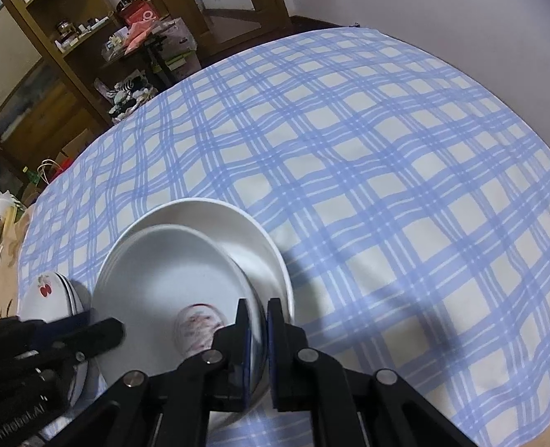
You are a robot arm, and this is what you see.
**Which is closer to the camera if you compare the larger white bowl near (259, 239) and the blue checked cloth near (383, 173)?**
The larger white bowl

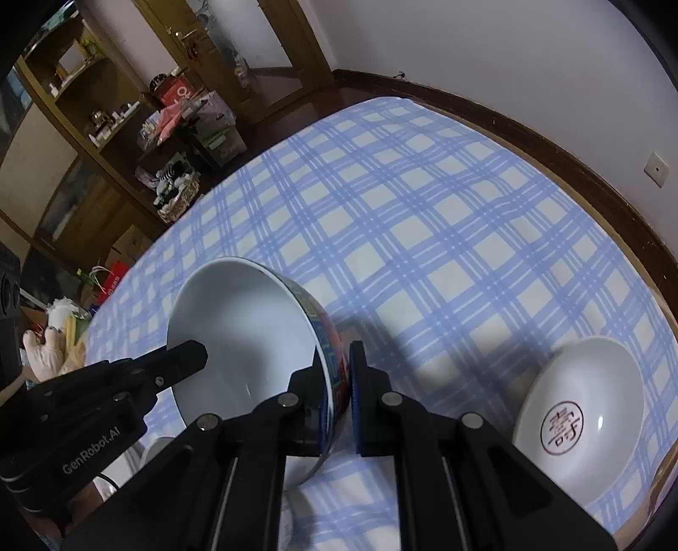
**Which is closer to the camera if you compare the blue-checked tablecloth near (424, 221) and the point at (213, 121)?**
The blue-checked tablecloth near (424, 221)

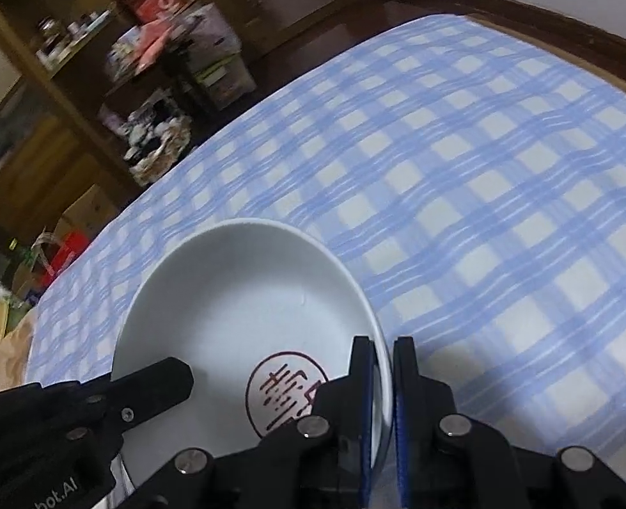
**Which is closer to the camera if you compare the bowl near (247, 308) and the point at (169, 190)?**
The bowl near (247, 308)

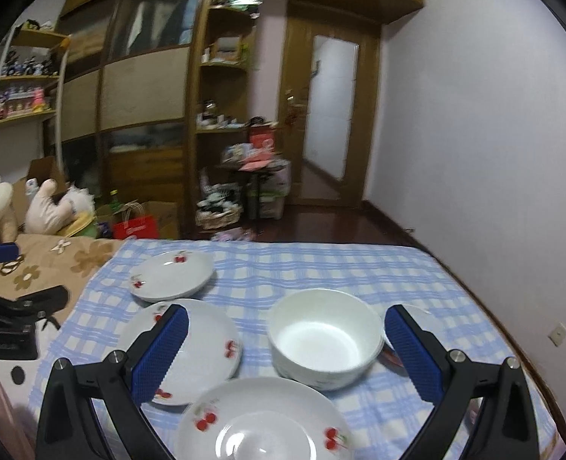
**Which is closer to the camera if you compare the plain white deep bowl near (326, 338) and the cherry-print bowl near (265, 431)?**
The cherry-print bowl

